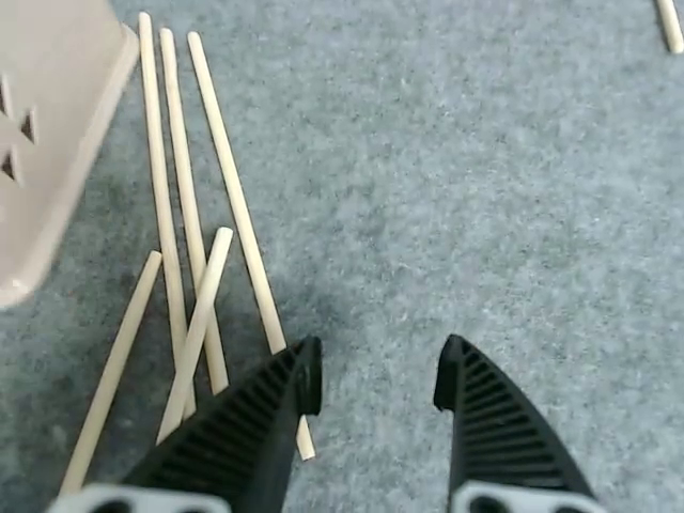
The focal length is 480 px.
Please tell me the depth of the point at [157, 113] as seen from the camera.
Roughly 8.4 inches from the viewpoint.

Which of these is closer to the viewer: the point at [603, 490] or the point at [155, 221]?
The point at [603, 490], by the look of it.

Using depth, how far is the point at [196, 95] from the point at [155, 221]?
Roughly 2.5 inches.

